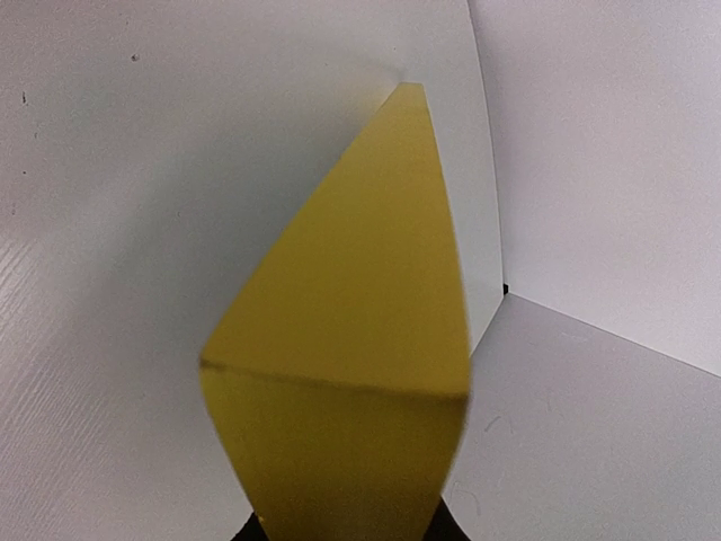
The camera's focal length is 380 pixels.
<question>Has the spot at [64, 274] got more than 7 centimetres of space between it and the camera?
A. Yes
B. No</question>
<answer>A</answer>
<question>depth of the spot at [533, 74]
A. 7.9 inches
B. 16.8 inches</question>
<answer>B</answer>
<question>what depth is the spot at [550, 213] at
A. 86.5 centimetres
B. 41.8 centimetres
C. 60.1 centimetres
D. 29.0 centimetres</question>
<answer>C</answer>
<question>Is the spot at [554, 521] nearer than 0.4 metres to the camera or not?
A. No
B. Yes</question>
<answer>A</answer>
